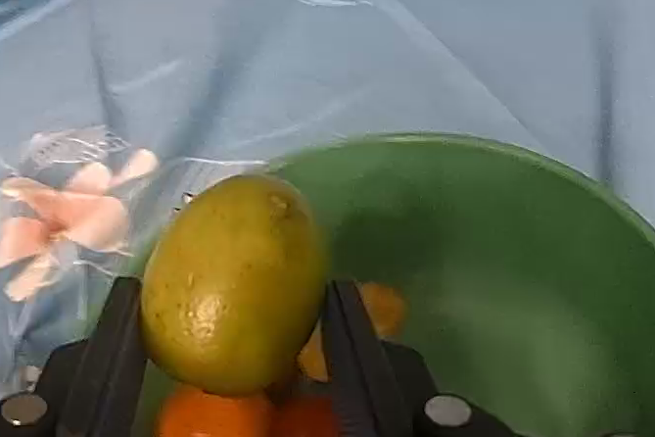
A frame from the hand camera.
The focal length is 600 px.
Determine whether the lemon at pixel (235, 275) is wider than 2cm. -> Yes.
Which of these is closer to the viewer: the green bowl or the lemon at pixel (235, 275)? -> lemon
